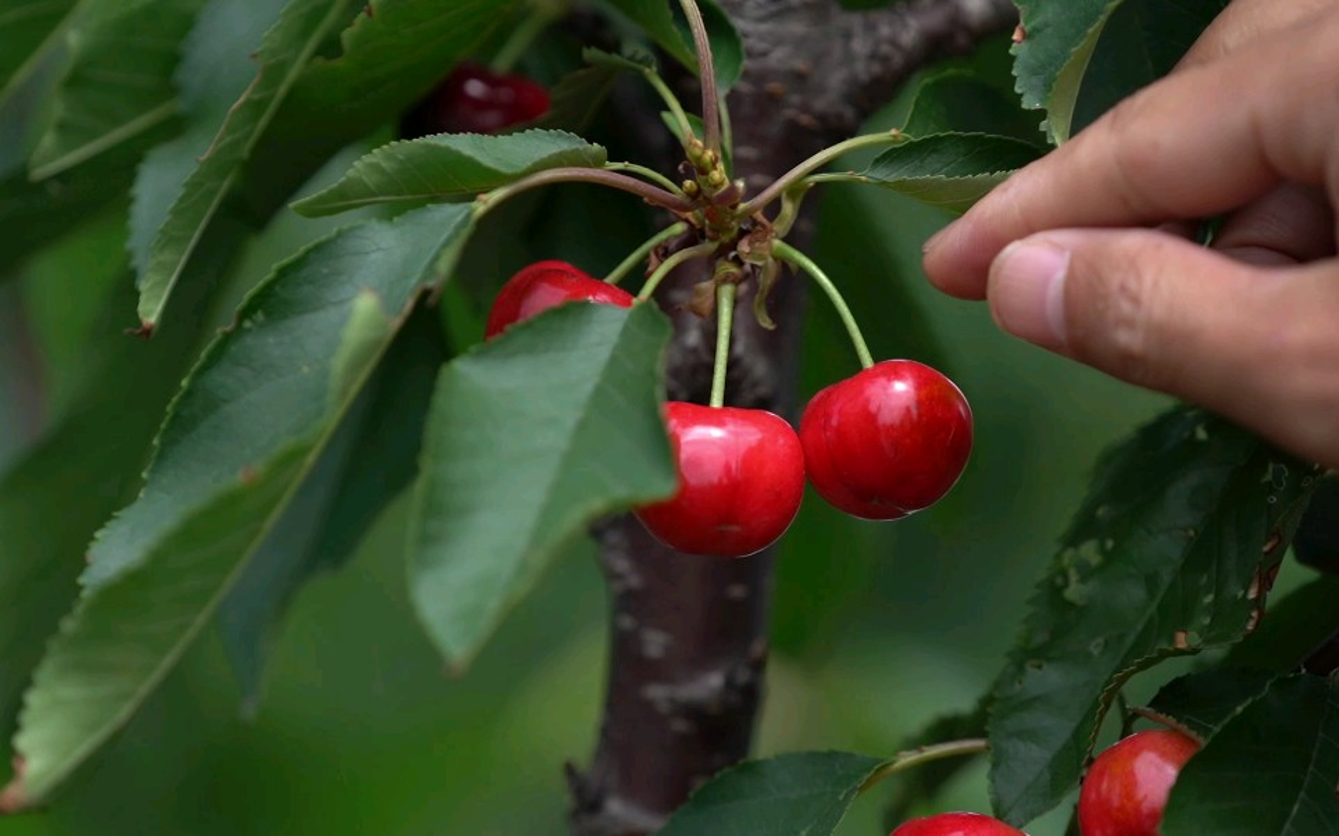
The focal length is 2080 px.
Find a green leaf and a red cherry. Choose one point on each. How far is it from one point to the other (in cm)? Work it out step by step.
Green leaf: at (1136, 592), depth ≈ 30.7 cm
Red cherry: at (886, 439), depth ≈ 27.7 cm
Offset in the image plane ≈ 4.6 cm
Depth offset = 30.7 - 27.7 = 3.0 cm
Total distance = sqrt(offset in the image plane^2 + depth offset^2) = sqrt(4.6^2 + 3.0^2) = 5.5 cm
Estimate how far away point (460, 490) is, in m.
0.224
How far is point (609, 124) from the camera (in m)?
0.369
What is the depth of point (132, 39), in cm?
32.2
